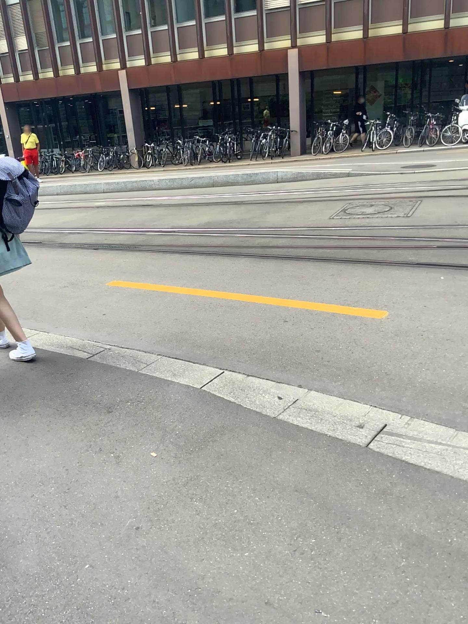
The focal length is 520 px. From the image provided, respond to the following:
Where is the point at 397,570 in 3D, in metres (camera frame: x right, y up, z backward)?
(0.54, -0.87, -1.70)

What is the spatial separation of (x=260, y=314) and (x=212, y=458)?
2.00m

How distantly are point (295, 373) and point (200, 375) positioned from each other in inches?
22.9

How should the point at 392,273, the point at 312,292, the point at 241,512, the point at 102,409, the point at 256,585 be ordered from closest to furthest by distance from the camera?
1. the point at 256,585
2. the point at 241,512
3. the point at 102,409
4. the point at 312,292
5. the point at 392,273

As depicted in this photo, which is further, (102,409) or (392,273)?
(392,273)

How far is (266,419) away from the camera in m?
2.65

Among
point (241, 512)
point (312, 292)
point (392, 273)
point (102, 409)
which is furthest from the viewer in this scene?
point (392, 273)

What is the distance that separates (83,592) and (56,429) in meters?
1.08

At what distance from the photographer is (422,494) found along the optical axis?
6.69ft

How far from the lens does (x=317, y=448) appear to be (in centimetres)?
238

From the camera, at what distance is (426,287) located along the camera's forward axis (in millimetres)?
4426

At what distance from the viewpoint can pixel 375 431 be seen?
249 centimetres

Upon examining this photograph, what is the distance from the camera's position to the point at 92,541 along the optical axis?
190 cm

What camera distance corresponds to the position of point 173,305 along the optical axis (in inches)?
184

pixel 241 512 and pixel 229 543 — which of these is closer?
pixel 229 543

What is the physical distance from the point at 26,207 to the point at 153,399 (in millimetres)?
1525

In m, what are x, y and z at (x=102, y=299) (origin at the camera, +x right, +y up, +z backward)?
(-1.26, 0.05, -4.98)

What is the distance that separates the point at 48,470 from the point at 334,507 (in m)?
1.26

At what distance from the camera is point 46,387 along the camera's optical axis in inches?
122

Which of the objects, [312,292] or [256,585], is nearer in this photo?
[256,585]

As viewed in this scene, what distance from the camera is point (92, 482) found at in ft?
7.27

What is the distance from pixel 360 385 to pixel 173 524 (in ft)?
4.74

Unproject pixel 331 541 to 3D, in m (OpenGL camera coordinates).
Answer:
(0.35, -0.84, -1.84)
